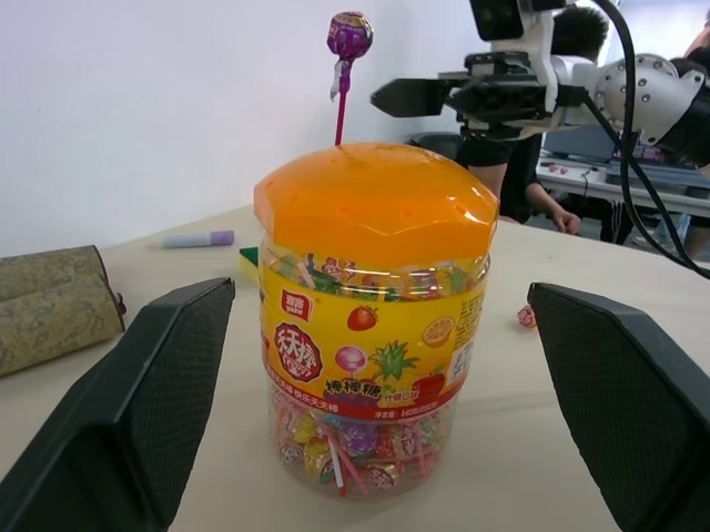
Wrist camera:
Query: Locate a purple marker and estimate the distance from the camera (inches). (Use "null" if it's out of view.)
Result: (199, 237), 23 inches
